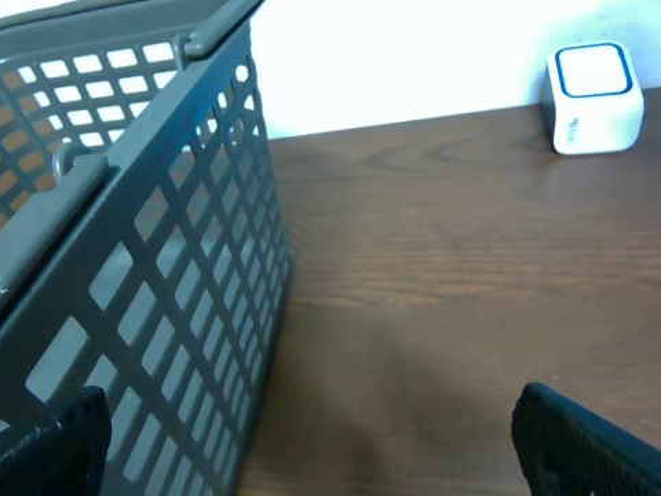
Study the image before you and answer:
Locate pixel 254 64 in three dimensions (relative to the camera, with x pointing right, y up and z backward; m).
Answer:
(-0.051, 0.123, -0.296)

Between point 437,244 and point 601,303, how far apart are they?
0.510ft

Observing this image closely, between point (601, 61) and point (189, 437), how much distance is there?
22.99 inches

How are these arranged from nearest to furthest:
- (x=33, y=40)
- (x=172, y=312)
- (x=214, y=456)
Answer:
1. (x=172, y=312)
2. (x=214, y=456)
3. (x=33, y=40)

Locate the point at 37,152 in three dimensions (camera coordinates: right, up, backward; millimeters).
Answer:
(-283, 92, -418)

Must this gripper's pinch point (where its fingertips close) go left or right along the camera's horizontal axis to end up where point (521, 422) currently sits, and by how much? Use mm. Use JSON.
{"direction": "right", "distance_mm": 48}

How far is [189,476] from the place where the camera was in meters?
0.229

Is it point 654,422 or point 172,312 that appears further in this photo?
point 654,422

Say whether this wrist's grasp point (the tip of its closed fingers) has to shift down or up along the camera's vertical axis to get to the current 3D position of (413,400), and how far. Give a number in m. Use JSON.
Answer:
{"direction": "down", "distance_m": 0.086}

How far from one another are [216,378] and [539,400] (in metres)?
0.203

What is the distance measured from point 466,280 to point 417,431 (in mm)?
157

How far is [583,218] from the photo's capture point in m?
0.466

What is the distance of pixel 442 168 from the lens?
0.567 meters

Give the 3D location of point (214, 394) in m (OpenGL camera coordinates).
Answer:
(-0.068, -0.085, -0.258)

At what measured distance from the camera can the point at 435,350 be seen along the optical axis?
15.11 inches

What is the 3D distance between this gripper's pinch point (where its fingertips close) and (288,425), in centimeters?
28.3

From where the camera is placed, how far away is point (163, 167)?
0.179 metres

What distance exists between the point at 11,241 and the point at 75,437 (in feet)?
0.195

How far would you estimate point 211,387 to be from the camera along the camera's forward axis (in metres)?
0.255

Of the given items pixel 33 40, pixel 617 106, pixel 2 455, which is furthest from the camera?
pixel 617 106

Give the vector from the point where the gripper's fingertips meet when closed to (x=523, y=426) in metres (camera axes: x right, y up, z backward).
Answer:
(0.049, -0.007, -0.009)

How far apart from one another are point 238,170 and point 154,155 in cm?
11.7

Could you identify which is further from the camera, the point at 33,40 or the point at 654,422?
the point at 33,40

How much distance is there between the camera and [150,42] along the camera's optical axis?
36.0 cm

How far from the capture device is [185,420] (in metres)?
0.222

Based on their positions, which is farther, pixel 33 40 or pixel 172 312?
pixel 33 40

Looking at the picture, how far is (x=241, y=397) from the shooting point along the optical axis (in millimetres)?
311
